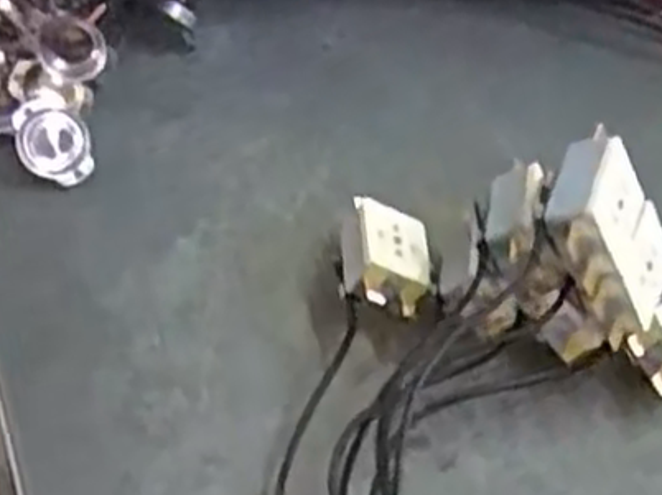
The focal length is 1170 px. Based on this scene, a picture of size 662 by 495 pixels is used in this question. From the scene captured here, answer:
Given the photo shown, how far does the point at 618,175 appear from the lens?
36.9 centimetres

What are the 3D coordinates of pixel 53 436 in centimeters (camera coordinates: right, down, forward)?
(-9.1, 6.2, 38.8)

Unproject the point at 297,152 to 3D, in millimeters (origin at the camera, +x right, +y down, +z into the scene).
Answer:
(-14, -41, 500)

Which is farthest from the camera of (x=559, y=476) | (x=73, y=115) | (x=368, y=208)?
(x=73, y=115)

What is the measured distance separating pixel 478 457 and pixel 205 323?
110 millimetres

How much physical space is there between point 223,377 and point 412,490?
0.08 meters

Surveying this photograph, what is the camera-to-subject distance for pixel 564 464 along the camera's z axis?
0.39 m

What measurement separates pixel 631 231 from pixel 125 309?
0.18 metres

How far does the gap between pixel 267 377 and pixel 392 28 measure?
212 millimetres

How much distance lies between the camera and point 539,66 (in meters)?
0.53

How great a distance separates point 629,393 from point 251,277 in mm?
145

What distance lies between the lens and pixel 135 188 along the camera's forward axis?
47.8 cm

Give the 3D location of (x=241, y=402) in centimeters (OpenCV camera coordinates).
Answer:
(-3.0, 5.3, 40.0)

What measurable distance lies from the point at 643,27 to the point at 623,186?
20.5 centimetres

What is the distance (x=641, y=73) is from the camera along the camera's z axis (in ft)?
1.71

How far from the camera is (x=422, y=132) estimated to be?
1.669 ft

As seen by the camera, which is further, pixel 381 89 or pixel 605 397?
pixel 381 89

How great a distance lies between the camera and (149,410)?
1.298ft

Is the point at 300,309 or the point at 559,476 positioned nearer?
the point at 559,476

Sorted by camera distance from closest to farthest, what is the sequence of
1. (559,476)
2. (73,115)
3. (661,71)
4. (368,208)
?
(559,476), (368,208), (73,115), (661,71)

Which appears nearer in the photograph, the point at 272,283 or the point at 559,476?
the point at 559,476

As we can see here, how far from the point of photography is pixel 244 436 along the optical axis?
1.283 feet

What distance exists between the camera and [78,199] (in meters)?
0.47
